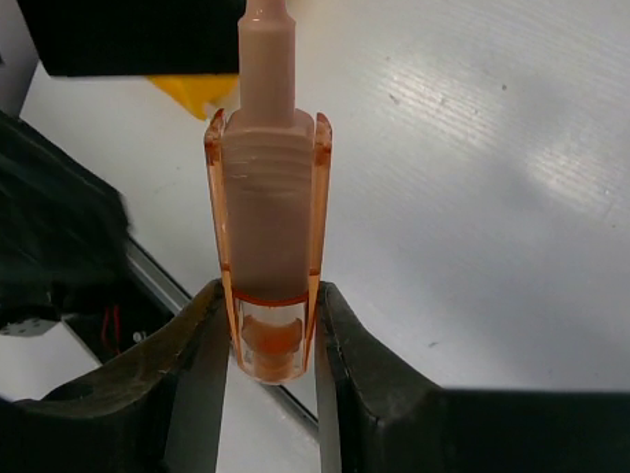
depth of the point at [25, 372]
The depth at the point at [25, 372] is 63.0 cm.
what is distance of the tray at pixel [201, 93] to the camera
From where the picture was taken, the tray at pixel [201, 93] is about 43.9 cm away.
Give me the range from the camera to the point at [283, 73].
The camera sees the point at [283, 73] at a depth of 10.1 cm.
what is distance of the point at [154, 329] to the camera
In this image, the depth of the point at [154, 329] is roughly 50.5 cm.
Tell me how far into the scene the point at [166, 166] sits, measured from the camera.
The depth at the point at [166, 166] is 51.0 cm.
The point at [213, 405] is how far from the camera?
The depth of the point at [213, 405] is 11.2 cm.
Measure the straight-line distance from the point at [213, 405] to the tray at pixel [201, 93].
The distance from the point at [213, 405] to the tray at pixel [201, 93] is 36.9 cm.
Estimate the real-world distance between the point at [607, 32] and the point at [166, 166].
The vector from the point at [607, 32] to the point at [166, 166] has a length of 37.2 cm.
